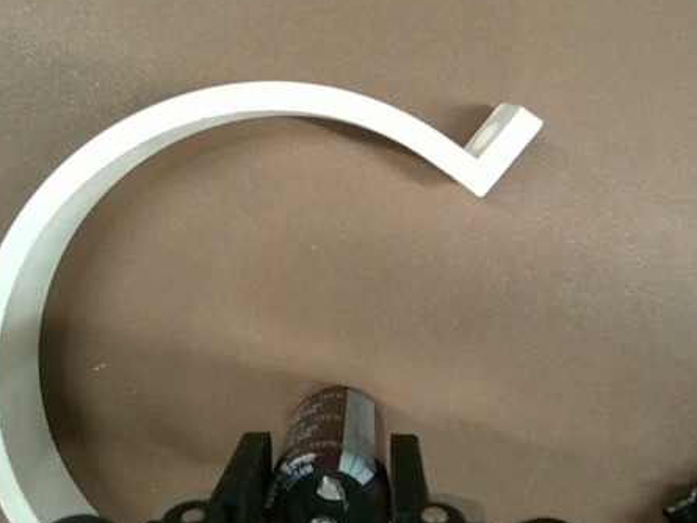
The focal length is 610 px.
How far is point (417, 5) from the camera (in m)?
0.17
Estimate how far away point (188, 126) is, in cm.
15.2
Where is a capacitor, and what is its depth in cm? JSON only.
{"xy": [328, 494], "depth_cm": 13.2}
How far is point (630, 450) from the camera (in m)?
0.19
